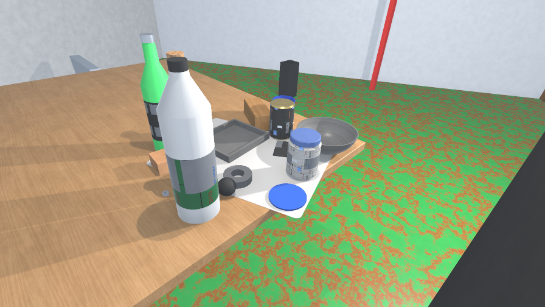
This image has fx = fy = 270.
Does the camera see the coaster at (287,197) at a greater distance than the spot at pixel (455,250)?
a: Yes
b: No
b
Does the camera see the spot at pixel (260,103) at a greater distance than the ball at (227,186)?
a: No
b: Yes
b
Does the camera see the spot at pixel (409,304) at a greater distance than the block at (159,161)?
a: Yes
b: No
a
Does the camera see the spot at pixel (201,276) at a greater distance than the spot at pixel (138,66)?
a: No
b: Yes
a
Does the camera see the spot at pixel (320,123) at a greater distance than the spot at pixel (242,290)?
a: No
b: Yes
a
Distance of the ball at (227,186) relative to the coaster at (287,197)?
a: 29.2 cm
b: 13.8 cm
b
Not the pixel distance, the real one: how far is the spot at pixel (138,66) from the spot at pixel (409,304)?
a: 174.1 cm
b: 245.7 cm
c: 123.3 cm
d: 87.4 cm
a
